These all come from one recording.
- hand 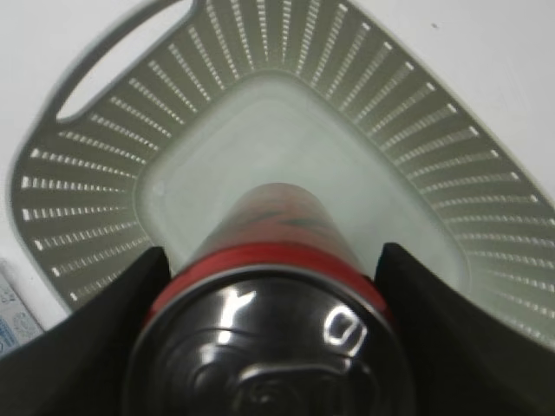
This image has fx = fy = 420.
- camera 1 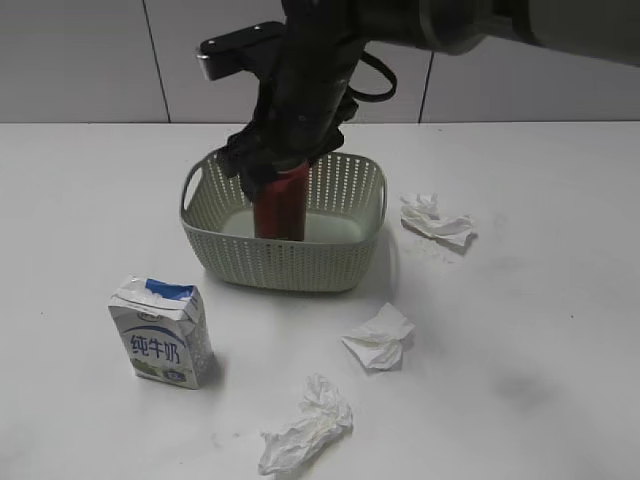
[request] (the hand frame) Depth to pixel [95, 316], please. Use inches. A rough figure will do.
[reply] That's 3 inches.
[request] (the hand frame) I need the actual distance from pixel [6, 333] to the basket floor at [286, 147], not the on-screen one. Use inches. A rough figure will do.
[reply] Somewhere around 7 inches.
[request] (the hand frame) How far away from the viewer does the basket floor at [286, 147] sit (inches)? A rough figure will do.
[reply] Estimated at 9 inches.
